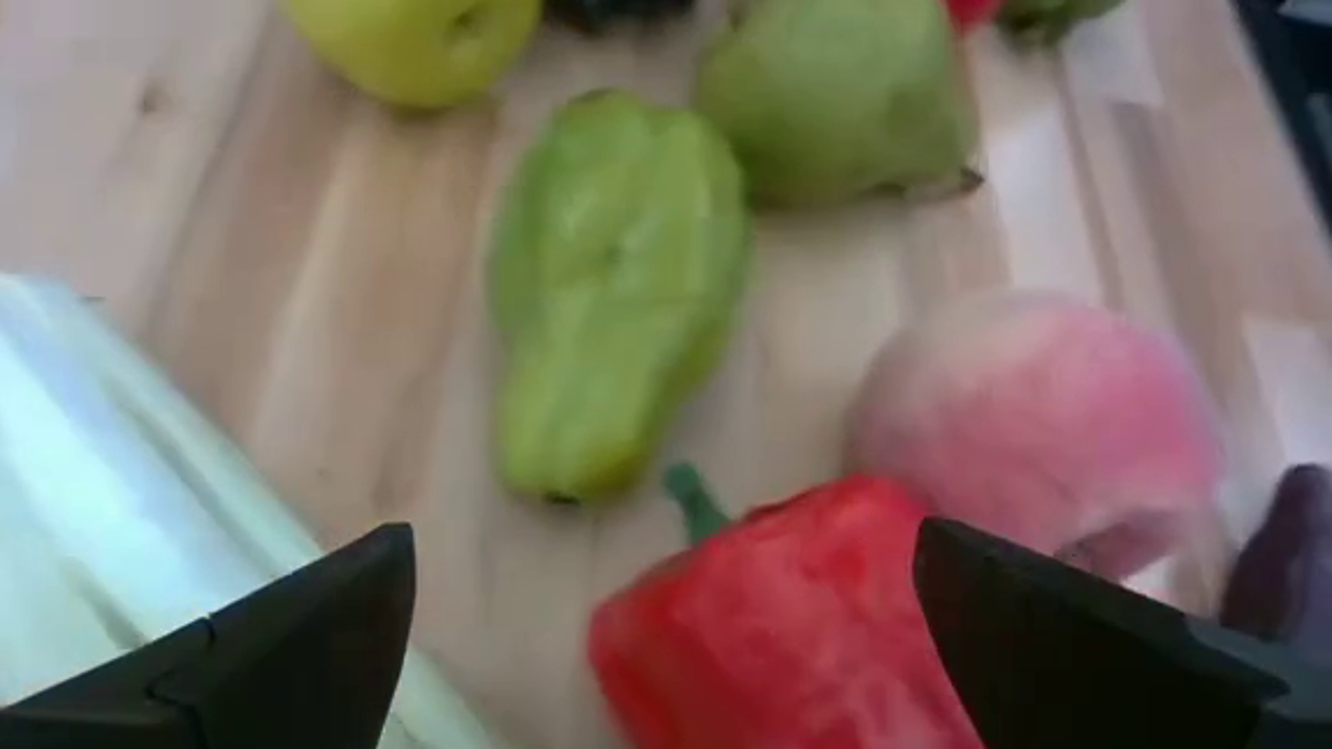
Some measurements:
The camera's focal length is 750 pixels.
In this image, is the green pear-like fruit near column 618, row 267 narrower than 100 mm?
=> yes
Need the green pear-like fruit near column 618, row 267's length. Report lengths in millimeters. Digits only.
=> 94
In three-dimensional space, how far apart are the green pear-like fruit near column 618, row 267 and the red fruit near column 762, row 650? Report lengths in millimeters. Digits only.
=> 89
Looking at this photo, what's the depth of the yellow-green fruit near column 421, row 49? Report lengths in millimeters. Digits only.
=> 203
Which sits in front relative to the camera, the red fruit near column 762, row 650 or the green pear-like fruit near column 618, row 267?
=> red fruit
